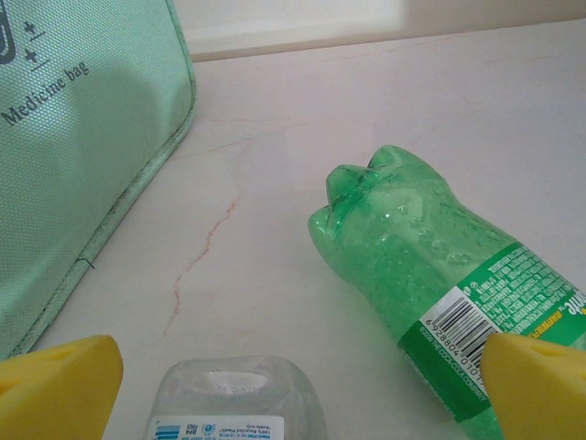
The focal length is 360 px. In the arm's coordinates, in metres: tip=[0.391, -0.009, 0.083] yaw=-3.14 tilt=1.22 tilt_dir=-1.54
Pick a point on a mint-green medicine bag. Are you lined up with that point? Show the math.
Mint-green medicine bag: at (82, 156)
Going straight down, the gripper lands at: (315, 425)
Gap right in the image ≈ -0.117 m
Gap up in the image ≈ 0.119 m
Image right, in the arm's axes = (cos(yaw), sin(yaw)) = (cos(-3.14), sin(-3.14)) = (-1.000, -0.002)
Image up, in the arm's axes = (-sin(yaw), cos(yaw)) = (0.002, -1.000)
Move = gap right × image right + gap up × image up = -0.117 × (-1.000, -0.002) + 0.119 × (0.002, -1.000) = (0.117, -0.119) m
Goal = tip + move = (0.391, -0.009) + (0.117, -0.119) = (0.508, -0.128) m
Distance to move = √(0.117² + (-0.119)²) = 0.167 m
Lined up (within 0.02 m)? 0.167 ≥ 0.02, so no
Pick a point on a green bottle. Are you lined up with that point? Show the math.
Green bottle: at (430, 266)
Going straight down, the gripper lands at: (315, 425)
Gap right in the image ≈ 0.043 m
Gap up in the image ≈ 0.033 m
Image right, in the arm's axes = (cos(yaw), sin(yaw)) = (cos(-3.14), sin(-3.14)) = (-1.000, -0.002)
Image up, in the arm's axes = (-sin(yaw), cos(yaw)) = (0.002, -1.000)
Move = gap right × image right + gap up × image up = 0.043 × (-1.000, -0.002) + 0.033 × (0.002, -1.000) = (-0.043, -0.033) m
Goal = tip + move = (0.391, -0.009) + (-0.043, -0.033) = (0.348, -0.042) m
Distance to move = √((-0.043)² + (-0.033)²) = 0.054 m
Lined up (within 0.02 m)? 0.054 ≥ 0.02, so no
